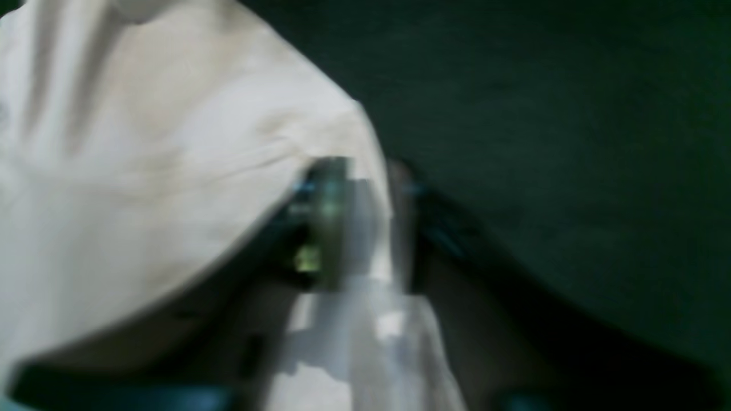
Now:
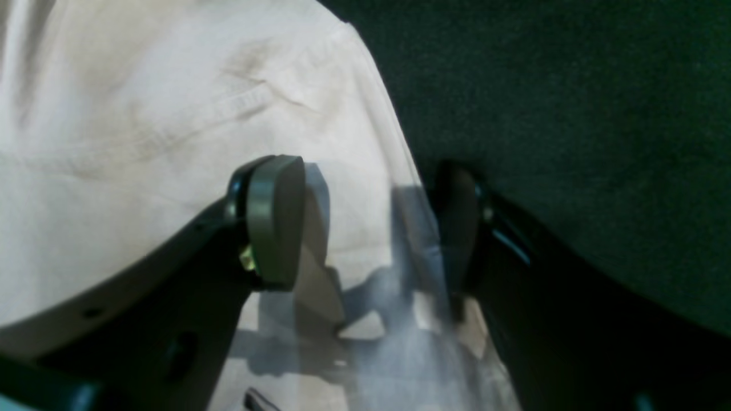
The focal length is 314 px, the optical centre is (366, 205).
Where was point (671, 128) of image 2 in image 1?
[595, 194]
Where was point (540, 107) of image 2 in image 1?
[495, 170]
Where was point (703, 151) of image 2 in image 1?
[620, 213]
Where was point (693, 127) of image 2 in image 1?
[611, 193]
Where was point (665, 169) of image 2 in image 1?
[590, 225]
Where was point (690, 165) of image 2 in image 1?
[610, 223]
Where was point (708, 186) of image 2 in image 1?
[624, 240]
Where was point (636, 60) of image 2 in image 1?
[568, 140]
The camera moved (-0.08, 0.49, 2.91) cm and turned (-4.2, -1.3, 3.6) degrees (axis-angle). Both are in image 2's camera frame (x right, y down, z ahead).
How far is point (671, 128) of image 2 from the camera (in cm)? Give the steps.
Match in image 1: (595, 194)
Lens distortion: small
Without the rotation = (595, 194) rotated by (4.2, 1.3, -3.6) degrees = (606, 156)
Disparity in x = 606 - 671 = -65 px
Pixels from centre = 606 - 366 = 240 px
Depth = (focal length · move right - pixels from centre · move ahead) / disparity = (314 · (-0.08) - 240 · 2.91) / (-65) = (-25.12 - 698.4) / (-65) = -723.52 / (-65) = 11.1 cm
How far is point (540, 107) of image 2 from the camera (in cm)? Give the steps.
Match in image 1: (495, 170)
Lens distortion: small
Without the rotation = (495, 170) rotated by (4.2, 1.3, -3.6) degrees = (502, 138)
Disparity in x = 502 - 540 = -38 px
Pixels from centre = 502 - 366 = 136 px
Depth = (focal length · move right - pixels from centre · move ahead) / disparity = (314 · (-0.08) - 136 · 2.91) / (-38) = (-25.12 - 395.76) / (-38) = -420.88 / (-38) = 11.1 cm
